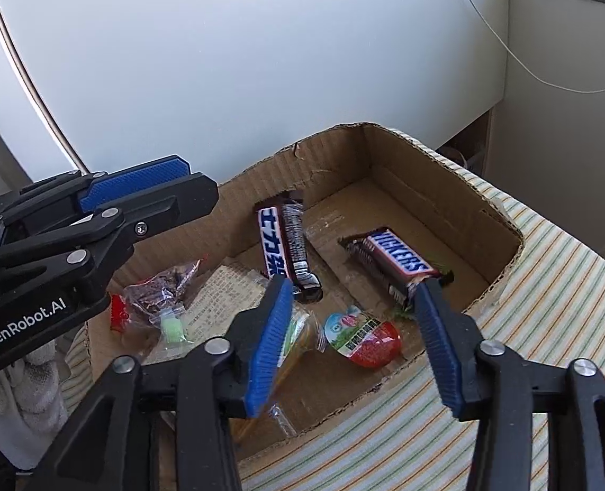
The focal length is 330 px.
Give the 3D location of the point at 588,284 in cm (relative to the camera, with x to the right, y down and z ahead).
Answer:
(19.5, 3.6, 16.1)

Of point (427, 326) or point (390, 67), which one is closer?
point (427, 326)

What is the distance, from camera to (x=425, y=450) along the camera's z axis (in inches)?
5.88

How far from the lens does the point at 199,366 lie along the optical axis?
77 mm

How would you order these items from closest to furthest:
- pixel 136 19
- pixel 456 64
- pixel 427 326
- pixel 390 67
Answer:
1. pixel 427 326
2. pixel 136 19
3. pixel 390 67
4. pixel 456 64

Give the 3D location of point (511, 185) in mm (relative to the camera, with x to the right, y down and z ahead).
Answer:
(455, -123, 601)

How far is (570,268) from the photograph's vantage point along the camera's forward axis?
17.3 cm

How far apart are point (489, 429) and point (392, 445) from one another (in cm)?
13.7

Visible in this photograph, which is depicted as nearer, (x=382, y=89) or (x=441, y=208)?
(x=441, y=208)

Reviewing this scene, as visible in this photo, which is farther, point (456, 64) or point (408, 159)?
point (456, 64)

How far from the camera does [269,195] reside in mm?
251

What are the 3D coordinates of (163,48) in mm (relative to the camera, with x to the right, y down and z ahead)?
(-110, -139, 194)

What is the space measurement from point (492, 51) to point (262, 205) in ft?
1.492

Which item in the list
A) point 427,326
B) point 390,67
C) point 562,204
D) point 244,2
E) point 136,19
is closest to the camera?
point 427,326

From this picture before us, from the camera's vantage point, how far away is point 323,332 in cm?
18.3

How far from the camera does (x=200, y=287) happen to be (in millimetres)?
214

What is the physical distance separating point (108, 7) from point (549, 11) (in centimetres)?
55.6

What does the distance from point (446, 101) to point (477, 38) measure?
0.114 m

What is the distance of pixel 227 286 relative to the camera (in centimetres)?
20.7

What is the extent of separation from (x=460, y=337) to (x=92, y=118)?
10.26 inches

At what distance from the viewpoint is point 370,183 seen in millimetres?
270

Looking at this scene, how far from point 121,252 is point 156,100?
0.563 ft

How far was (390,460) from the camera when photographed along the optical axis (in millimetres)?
152
